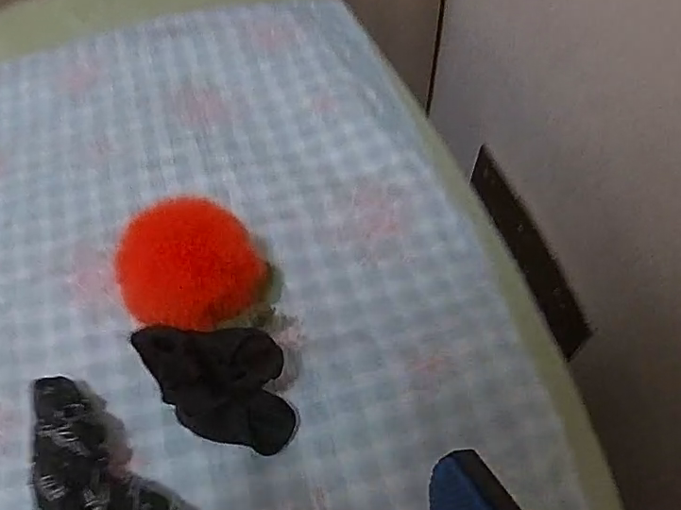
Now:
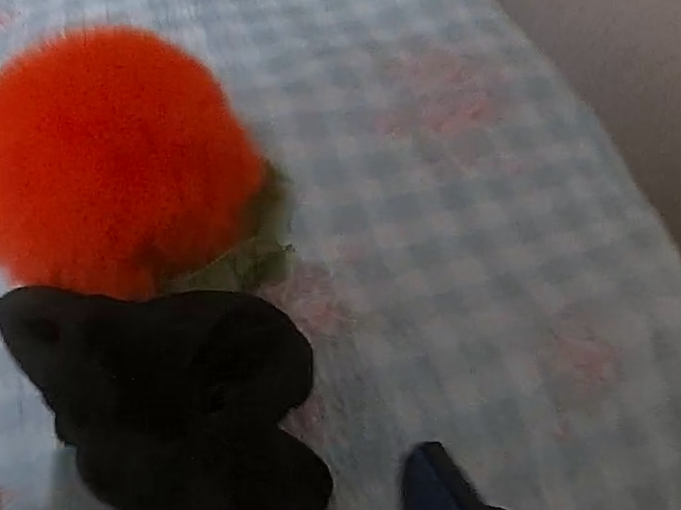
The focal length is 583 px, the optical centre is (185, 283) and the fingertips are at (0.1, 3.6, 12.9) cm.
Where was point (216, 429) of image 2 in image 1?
[241, 388]
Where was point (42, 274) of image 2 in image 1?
[159, 320]
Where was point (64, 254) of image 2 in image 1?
[172, 311]
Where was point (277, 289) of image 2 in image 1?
[270, 327]
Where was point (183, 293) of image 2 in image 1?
[226, 328]
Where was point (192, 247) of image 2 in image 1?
[230, 309]
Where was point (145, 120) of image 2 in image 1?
[212, 251]
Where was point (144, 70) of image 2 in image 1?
[208, 220]
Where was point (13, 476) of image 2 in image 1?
[135, 423]
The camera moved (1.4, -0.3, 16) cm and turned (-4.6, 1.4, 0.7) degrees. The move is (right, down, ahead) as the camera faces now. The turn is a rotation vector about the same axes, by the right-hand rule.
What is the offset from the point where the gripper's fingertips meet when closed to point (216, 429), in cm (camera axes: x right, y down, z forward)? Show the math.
Match in image 1: (241, 388)
Lens distortion: small
Corrected for the turn = (241, 388) rotated by (4.6, -1.4, -0.7) degrees = (227, 340)
Disparity in y = 340 - 429 = -89 px
Pixels from centre = 340 - 283 = 57 px
Depth = (focal length · move down - pixels from centre · move ahead) / disparity = (583 · (-0.3) - 57 · 16) / (-89) = (-174.9 - 912) / (-89) = -1086.9 / (-89) = 12.2 cm
Right of the camera = (x - centre x) · depth / focal length = (216 - 185) · 12.2 / 583 = 0.6 cm
Down from the camera = (y - centre y) · depth / focal length = (429 - 283) · 12.2 / 583 = 3.1 cm
Offset = (right, down, depth) - fingertips = (0.6, 3.1, 12.2) - (0.1, 3.6, 12.9) = (0.5, -0.5, -0.7) cm
Between the fingers? yes
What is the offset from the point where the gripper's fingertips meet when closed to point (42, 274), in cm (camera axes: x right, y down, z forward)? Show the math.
Match in image 1: (159, 320)
Lens distortion: small
Corrected for the turn = (159, 320) rotated by (4.6, -1.4, -0.7) degrees = (145, 274)
Disparity in x = 145 - 42 = 103 px
Pixels from centre = 145 - 185 = -40 px
Depth = (focal length · move right - pixels from centre · move ahead) / disparity = (583 · 1.4 - (-40) · 16) / 103 = (816.2 - (-640)) / 103 = 1456.2 / 103 = 14.1 cm
Right of the camera = (x - centre x) · depth / focal length = (42 - 185) · 14.1 / 583 = -3.5 cm
Down from the camera = (y - centre y) · depth / focal length = (274 - 283) · 14.1 / 583 = -0.2 cm
Offset = (right, down, depth) - fingertips = (-3.5, -0.2, 14.1) - (0.1, 3.6, 12.9) = (-3.6, -3.8, 1.2) cm
Between the fingers? no
